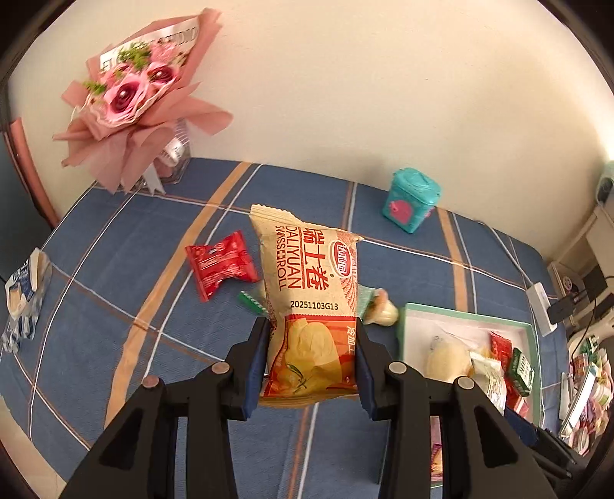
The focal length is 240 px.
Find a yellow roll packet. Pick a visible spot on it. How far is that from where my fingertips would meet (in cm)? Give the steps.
Where the fingertips would meet: pixel (305, 325), depth ≈ 13.1 cm
Yellow roll packet: pixel (310, 271), depth ≈ 9.9 cm
Forward = object depth - fingertip depth = 9.9 - 13.1 = -3.2 cm
Right of the fingertips ≈ 0.2 cm
Down from the fingertips ≈ -3.2 cm
Total distance = √(forward² + right² + down²) = √((-3.2)² + 0.2² + (-3.2)²) = 4.5 cm
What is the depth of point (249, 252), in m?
0.323
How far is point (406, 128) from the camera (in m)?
0.347
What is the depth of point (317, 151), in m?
0.422
